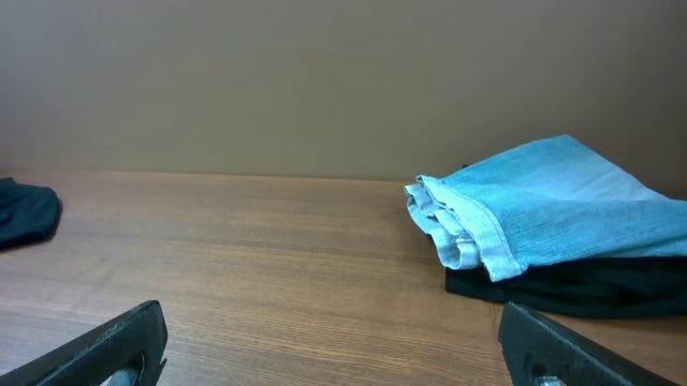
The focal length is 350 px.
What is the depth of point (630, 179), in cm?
45.1
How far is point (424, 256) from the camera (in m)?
0.43
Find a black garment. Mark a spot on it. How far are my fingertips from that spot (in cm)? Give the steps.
Where the fingertips would meet: pixel (339, 319), depth ≈ 9.5 cm
Black garment: pixel (609, 287), depth ≈ 33.2 cm
Forward = object depth - fingertip depth = 33.2 - 9.5 = 23.7 cm
Right of the fingertips ≈ 25.9 cm
Down from the fingertips ≈ 5.8 cm
Distance = √(forward² + right² + down²) = √(23.7² + 25.9² + 5.8²) = 35.6 cm
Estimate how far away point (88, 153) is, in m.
0.74
